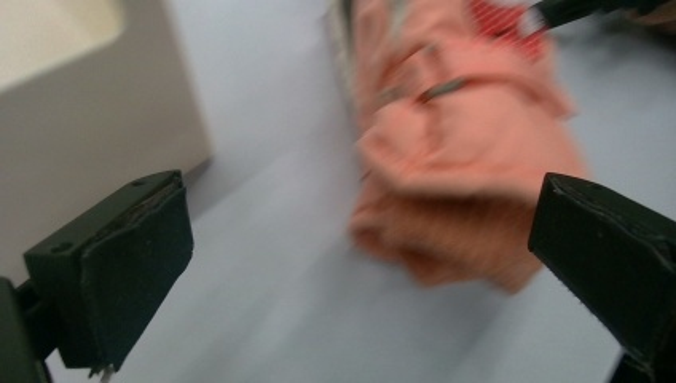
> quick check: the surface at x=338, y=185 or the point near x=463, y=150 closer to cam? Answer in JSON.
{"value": "point near x=463, y=150"}
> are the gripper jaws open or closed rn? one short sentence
The gripper jaws are wide open.
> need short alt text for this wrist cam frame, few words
Blurry wrist-cam view of salmon-pink fabric item
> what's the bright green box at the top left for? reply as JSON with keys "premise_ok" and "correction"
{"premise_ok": false, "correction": "The box-like object at the top left is off-white/beige, not bright green; its purpose isn't clear from the photo."}
